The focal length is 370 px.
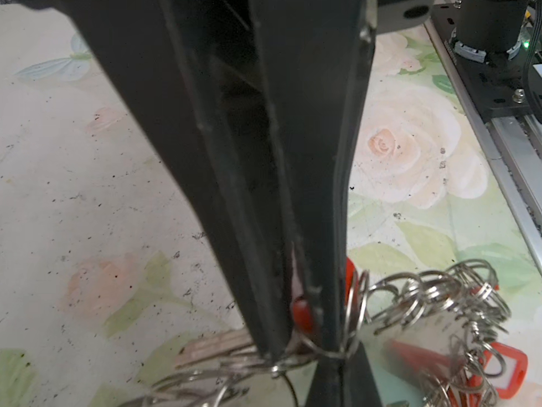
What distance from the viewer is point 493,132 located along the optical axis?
294 mm

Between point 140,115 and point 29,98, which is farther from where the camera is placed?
point 29,98

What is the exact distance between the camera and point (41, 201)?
338mm

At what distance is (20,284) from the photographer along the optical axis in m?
0.29

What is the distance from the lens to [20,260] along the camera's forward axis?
0.30 metres

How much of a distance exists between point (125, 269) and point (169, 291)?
3.8cm

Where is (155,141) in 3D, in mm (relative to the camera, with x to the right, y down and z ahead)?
(-19, -10, 69)

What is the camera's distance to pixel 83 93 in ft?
1.41

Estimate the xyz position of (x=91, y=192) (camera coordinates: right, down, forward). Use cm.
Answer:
(-13.8, -1.1, 33.3)

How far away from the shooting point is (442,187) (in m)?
0.27

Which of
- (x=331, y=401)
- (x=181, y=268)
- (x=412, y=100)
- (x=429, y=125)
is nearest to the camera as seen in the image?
(x=331, y=401)

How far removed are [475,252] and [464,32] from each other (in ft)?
0.71

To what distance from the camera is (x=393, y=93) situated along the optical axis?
0.34 meters

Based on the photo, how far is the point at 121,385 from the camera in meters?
0.23

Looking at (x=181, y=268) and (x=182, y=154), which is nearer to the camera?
(x=182, y=154)

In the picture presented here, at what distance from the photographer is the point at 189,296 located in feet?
0.85

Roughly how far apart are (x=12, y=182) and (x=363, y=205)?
11.48 inches

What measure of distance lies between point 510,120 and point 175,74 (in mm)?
330

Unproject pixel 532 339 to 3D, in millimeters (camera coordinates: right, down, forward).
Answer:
(147, 72, 196)

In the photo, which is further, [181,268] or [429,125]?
[429,125]

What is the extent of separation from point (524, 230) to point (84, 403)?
279mm

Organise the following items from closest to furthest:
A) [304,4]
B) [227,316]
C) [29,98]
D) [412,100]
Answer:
[304,4]
[227,316]
[412,100]
[29,98]

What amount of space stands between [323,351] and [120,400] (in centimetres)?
17.7
